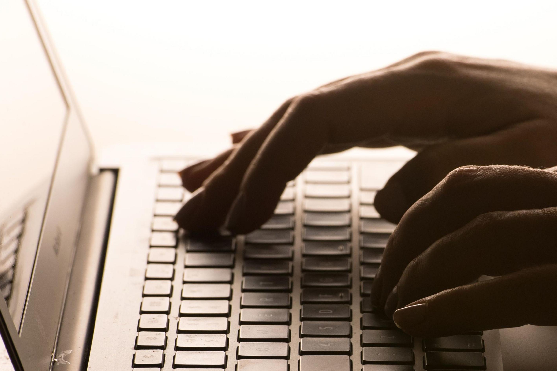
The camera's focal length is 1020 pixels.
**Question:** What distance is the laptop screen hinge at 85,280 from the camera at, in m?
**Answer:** Close to 0.332 m.

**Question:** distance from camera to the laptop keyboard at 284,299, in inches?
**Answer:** Close to 12.6 in.

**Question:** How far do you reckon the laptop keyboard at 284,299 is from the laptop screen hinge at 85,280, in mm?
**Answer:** Looks like 67 mm.

